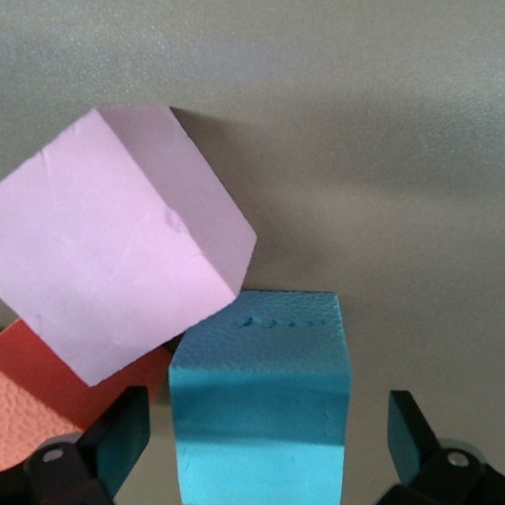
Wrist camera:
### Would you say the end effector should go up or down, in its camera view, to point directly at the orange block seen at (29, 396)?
up

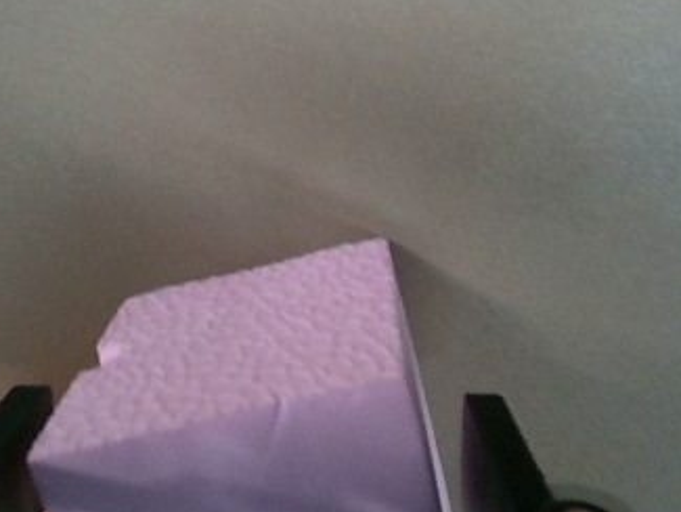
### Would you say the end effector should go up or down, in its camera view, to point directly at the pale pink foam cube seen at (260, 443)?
up

